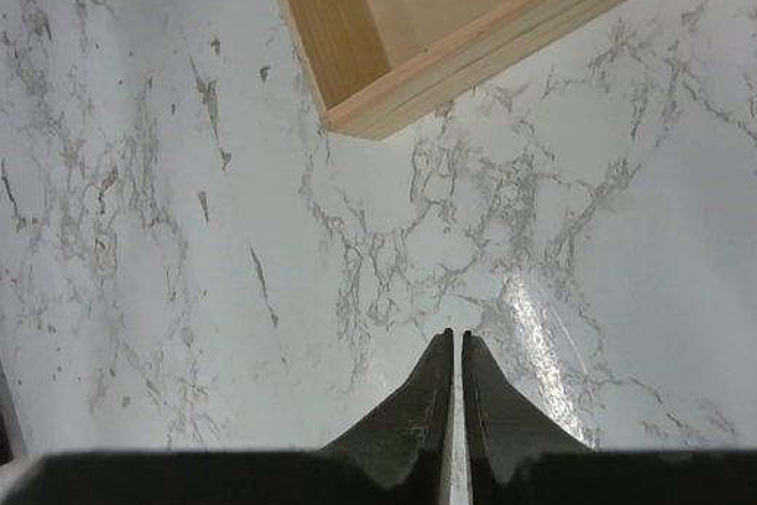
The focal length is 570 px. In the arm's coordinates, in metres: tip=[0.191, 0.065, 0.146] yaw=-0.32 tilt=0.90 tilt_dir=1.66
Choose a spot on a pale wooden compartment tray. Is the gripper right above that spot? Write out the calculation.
Pale wooden compartment tray: pixel (406, 9)
Where the gripper would land: (589, 294)
Error right in the picture ~ -0.095 m
Error up in the picture ~ 0.146 m
Picture right, in the arm's axes = (cos(yaw), sin(yaw)) = (cos(-0.32), sin(-0.32)) = (0.949, -0.315)
Picture up, in the arm's axes = (-sin(yaw), cos(yaw)) = (0.315, 0.949)
Move = error right * picture right + error up * picture up = -0.095 * (0.949, -0.315) + 0.146 * (0.315, 0.949) = (-0.044, 0.168) m
New position = tip + move = (0.191, 0.065) + (-0.044, 0.168) = (0.147, 0.233) m
Distance to move = sqrt((-0.044)**2 + 0.168**2) = 0.174 m
Lined up (within 0.02 m)? 0.174 >= 0.02, so no
